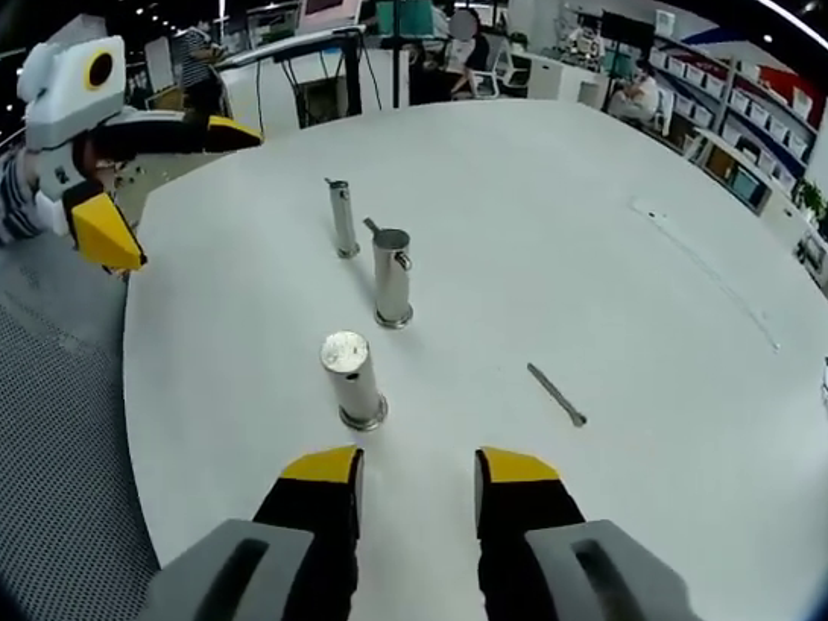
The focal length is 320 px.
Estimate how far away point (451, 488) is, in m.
0.144
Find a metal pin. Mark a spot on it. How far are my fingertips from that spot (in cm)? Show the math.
Where the fingertips would meet: pixel (409, 456), depth: about 12.5 cm
Metal pin: pixel (345, 354), depth: about 12.1 cm
Ahead = object depth - fingertip depth = 12.1 - 12.5 = -0.4 cm
Right of the fingertips: about -2.5 cm
Down from the fingertips: about -4.5 cm
Total distance = sqrt(ahead^2 + right^2 + down^2) = sqrt((-0.4)^2 + (-2.5)^2 + (-4.5)^2) = 5.2 cm
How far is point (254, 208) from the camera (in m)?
0.311
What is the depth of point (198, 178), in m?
0.385
